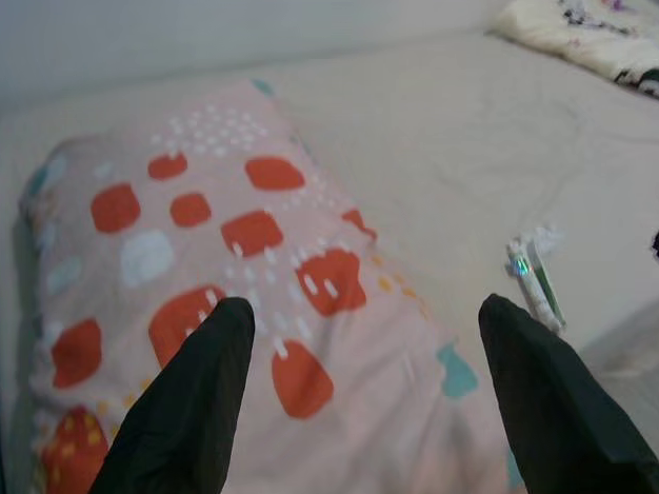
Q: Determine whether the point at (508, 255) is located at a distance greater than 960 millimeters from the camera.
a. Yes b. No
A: b.
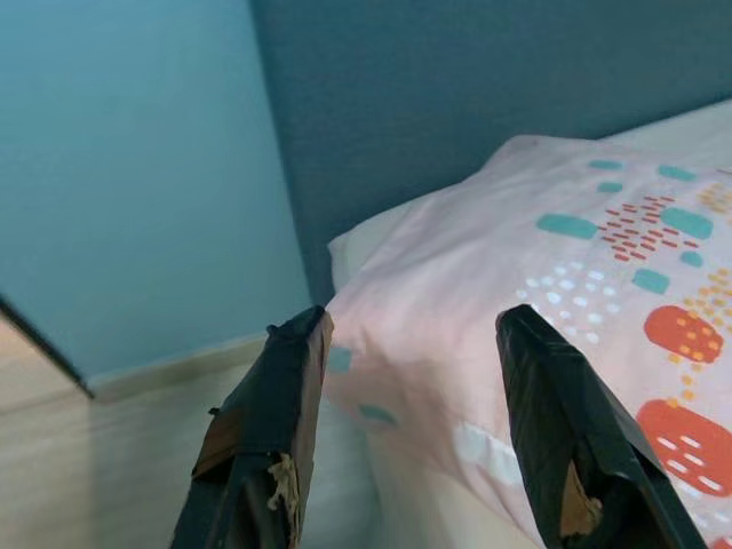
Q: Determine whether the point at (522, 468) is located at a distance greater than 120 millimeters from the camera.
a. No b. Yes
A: a.
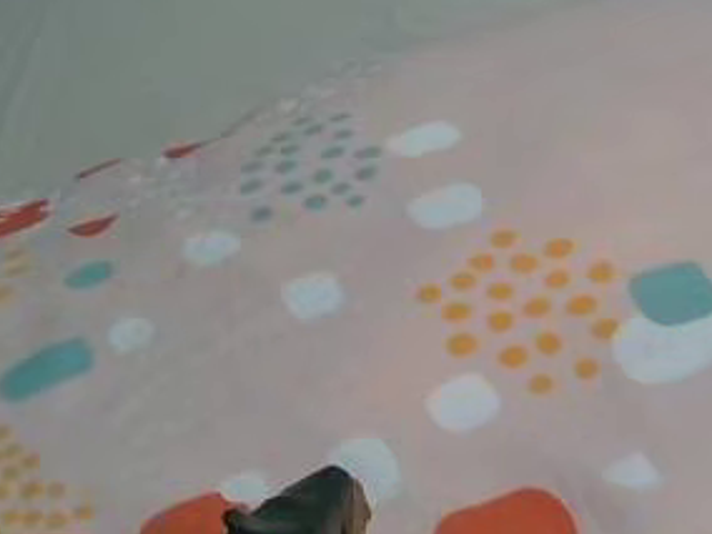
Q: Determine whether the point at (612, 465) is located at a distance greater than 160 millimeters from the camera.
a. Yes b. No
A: a.
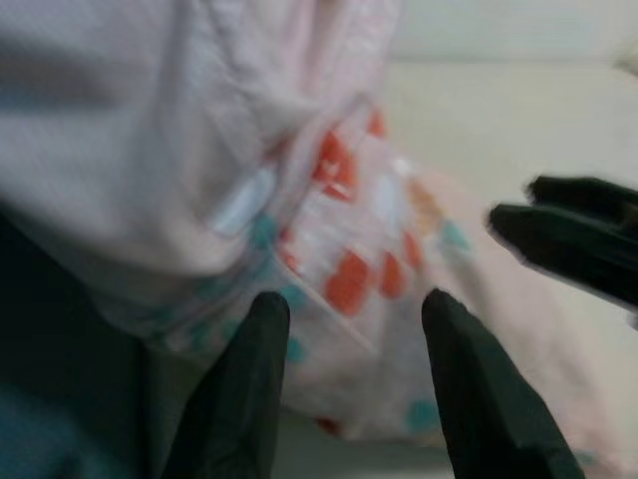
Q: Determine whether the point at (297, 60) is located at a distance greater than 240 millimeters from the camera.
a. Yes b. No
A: b.
